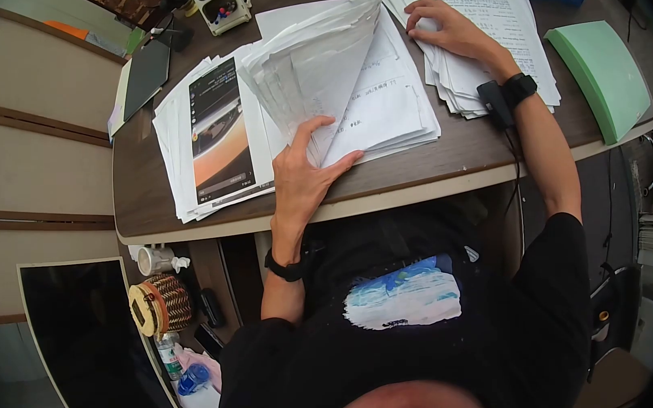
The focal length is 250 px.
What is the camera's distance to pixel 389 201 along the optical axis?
1.156 feet

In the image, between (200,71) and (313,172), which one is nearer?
(313,172)

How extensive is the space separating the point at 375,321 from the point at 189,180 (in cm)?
41.4

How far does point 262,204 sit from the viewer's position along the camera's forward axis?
0.417m

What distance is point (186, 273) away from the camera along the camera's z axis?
1.983 feet

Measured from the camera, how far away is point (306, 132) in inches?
12.14

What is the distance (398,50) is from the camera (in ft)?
1.110

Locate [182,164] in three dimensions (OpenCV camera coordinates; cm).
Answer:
(-29.5, -8.0, 44.7)

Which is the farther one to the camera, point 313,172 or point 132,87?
point 132,87

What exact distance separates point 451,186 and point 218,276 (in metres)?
0.559

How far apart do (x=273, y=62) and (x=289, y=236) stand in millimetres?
230

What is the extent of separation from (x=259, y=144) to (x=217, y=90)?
6.95 inches

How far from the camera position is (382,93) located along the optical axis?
1.140 feet

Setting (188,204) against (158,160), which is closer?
(188,204)

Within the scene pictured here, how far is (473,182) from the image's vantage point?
321 mm

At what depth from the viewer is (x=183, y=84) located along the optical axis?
472 mm

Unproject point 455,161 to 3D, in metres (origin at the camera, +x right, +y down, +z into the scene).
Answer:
(0.187, -0.059, 0.319)

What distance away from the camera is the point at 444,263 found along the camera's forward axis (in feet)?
1.051

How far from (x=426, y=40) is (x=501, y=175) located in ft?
0.799

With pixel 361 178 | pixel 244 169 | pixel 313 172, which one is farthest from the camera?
pixel 244 169

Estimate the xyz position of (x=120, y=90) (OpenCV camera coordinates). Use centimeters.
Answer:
(-76.2, -42.4, 61.3)

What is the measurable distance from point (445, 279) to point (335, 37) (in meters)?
0.342

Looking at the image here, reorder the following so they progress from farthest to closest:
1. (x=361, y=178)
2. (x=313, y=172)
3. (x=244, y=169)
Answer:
1. (x=244, y=169)
2. (x=361, y=178)
3. (x=313, y=172)
